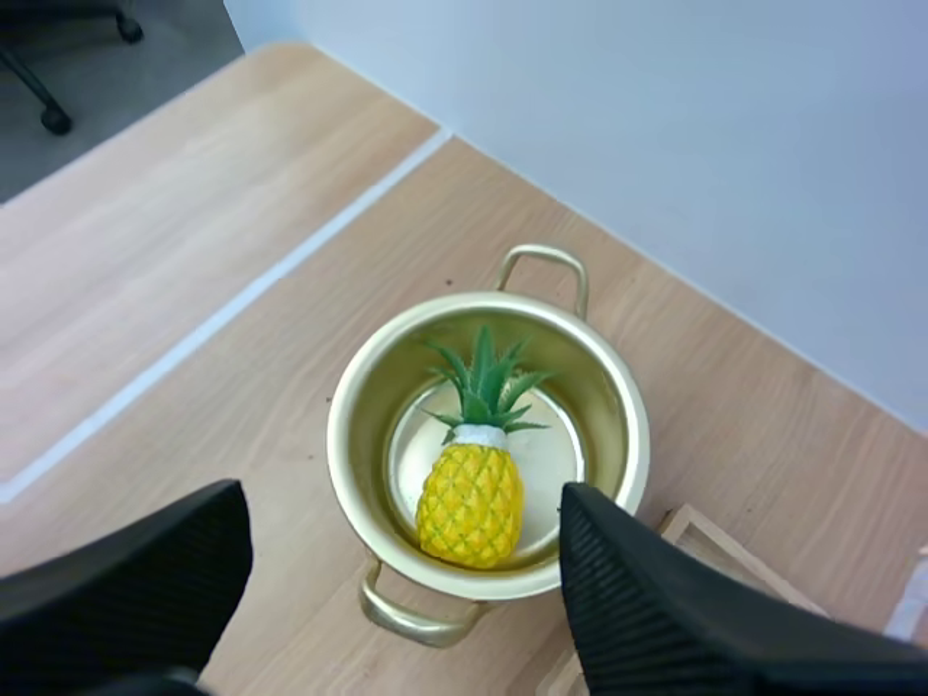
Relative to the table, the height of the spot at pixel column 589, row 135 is 7.3 centimeters.
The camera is 34.6 centimeters above the table.
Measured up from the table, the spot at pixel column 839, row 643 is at 28.1 centimeters.
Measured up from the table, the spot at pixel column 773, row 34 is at 18.2 centimeters.
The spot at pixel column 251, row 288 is 0.0 centimeters above the table.
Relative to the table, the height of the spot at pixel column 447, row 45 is 8.2 centimeters.
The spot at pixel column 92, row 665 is 26.7 centimeters above the table.
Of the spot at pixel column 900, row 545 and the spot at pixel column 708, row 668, the spot at pixel column 900, row 545 is lower.
